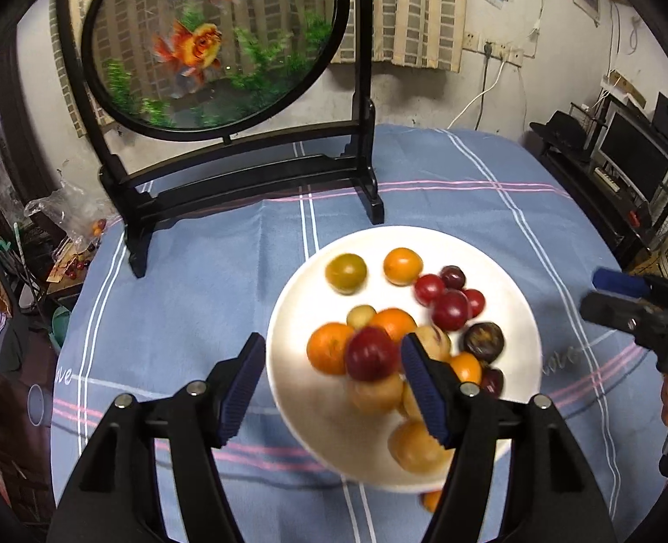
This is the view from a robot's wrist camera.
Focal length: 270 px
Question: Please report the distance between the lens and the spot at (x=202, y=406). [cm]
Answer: roughly 6.6 cm

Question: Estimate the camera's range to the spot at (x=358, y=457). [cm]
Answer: roughly 16.6 cm

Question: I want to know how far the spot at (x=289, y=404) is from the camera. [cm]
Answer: roughly 18.3 cm

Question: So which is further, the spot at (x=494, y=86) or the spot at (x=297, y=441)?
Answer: the spot at (x=494, y=86)

